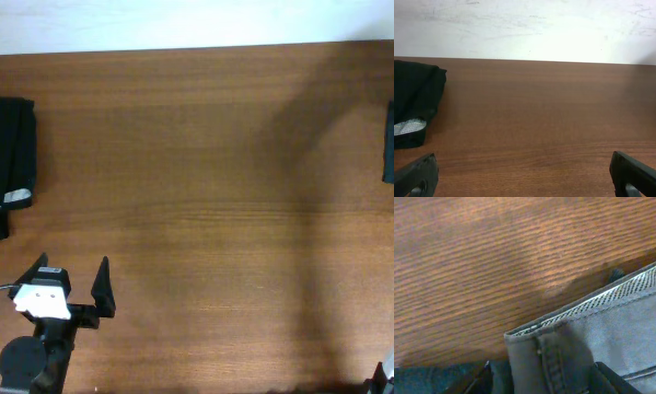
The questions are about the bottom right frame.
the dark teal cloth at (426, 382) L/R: Left.
